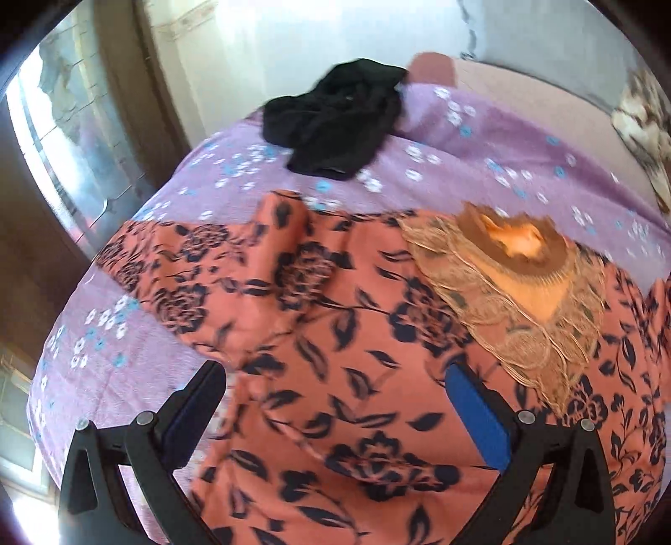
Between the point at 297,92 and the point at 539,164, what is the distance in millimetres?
719

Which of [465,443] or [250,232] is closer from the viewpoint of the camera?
[465,443]

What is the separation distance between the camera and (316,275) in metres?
0.223

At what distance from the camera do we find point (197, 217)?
1.142 ft

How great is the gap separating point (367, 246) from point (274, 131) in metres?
0.307

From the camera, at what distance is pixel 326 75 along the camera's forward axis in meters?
0.435

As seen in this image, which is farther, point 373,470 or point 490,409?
point 373,470

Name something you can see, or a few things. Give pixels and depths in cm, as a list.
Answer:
- crumpled black garment (335,121): 35.3 cm

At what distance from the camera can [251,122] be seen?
1.827 ft

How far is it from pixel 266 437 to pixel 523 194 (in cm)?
44.3

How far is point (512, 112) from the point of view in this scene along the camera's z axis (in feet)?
0.937

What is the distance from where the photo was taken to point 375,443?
0.471 ft

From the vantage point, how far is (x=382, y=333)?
0.627ft

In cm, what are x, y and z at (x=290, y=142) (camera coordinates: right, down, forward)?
(-7.7, -25.7, 39.8)

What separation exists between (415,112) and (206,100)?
844mm

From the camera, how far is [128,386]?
18.0cm

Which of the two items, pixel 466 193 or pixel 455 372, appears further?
pixel 466 193

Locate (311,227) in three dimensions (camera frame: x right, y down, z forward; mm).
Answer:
(-23, -62, 258)
